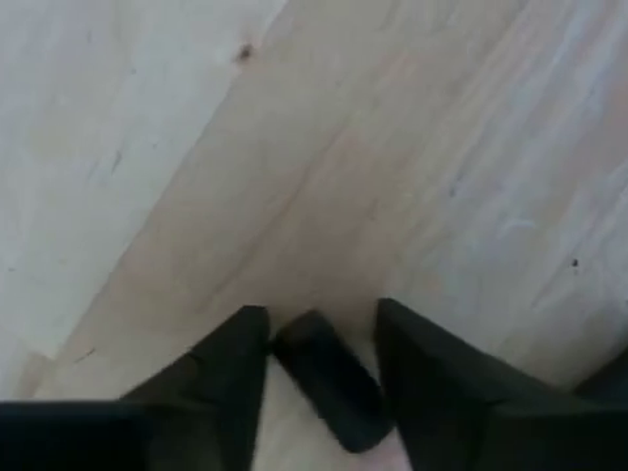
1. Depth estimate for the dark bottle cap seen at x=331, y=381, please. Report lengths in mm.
Around 91mm.
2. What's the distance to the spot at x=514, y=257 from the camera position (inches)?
Around 3.8in.
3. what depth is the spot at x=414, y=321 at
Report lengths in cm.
Around 9.2cm.
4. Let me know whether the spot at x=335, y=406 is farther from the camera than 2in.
Yes.
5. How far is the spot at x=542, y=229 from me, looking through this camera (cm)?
Around 9.4cm.
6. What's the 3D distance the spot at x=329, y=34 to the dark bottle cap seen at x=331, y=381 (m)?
Around 0.071m.
